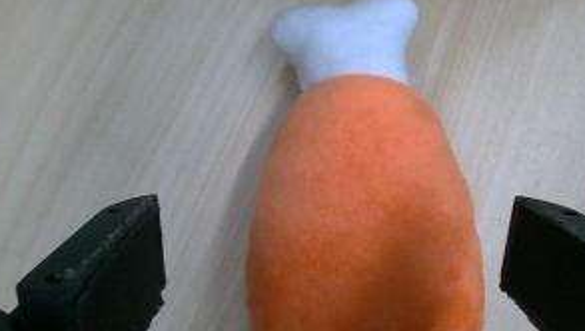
1. At what distance from the camera does the orange plush drumstick at x=366, y=252 appear?
I'd estimate 12.0 centimeters.
2. At what distance from the camera does pixel x=558, y=160 appear?
I'd estimate 17.6 centimeters.
3. At what distance from the camera does pixel x=212, y=192 appear?
I'd estimate 17.3 centimeters.
4. At what distance from the camera does pixel x=196, y=162 appear?
I'd estimate 17.6 centimeters.
5. At what distance from the camera does pixel x=490, y=276 appear?
I'd estimate 16.6 centimeters.
6. At what distance from the camera does pixel x=202, y=266 appear?
I'd estimate 16.7 centimeters.
